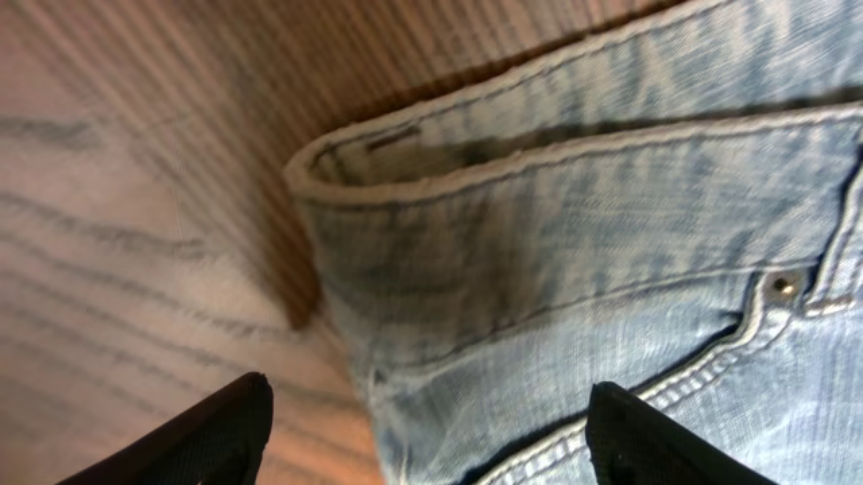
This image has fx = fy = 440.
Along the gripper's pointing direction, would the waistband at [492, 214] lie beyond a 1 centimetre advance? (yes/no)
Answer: yes
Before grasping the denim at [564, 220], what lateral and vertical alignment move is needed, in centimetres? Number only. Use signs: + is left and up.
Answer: (-3.2, 3.1)
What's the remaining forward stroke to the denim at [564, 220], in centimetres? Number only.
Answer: 2.6
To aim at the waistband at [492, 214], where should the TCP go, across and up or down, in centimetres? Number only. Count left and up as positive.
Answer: (-1.5, 3.3)
